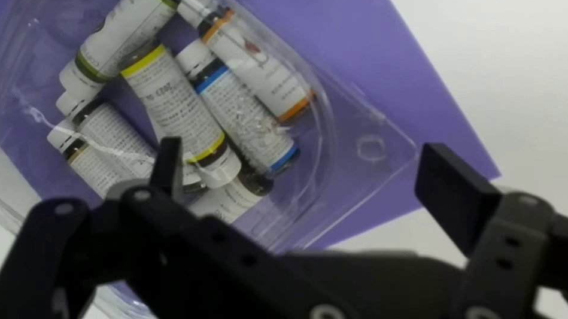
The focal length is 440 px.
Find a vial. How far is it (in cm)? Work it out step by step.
Pixel: (267, 146)
Endpoints: (187, 46), (285, 168)
Apparent size = √((285 − 187)² + (168 − 46)²) = 156 px
Real size ≈ 7.9 cm
Distance from the camera = focal length × real size ÷ apparent size = 440 × 7.9 ÷ 156 = 22.3 cm
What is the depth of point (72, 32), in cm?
24.2
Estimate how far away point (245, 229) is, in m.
0.24
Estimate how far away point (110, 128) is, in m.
0.25
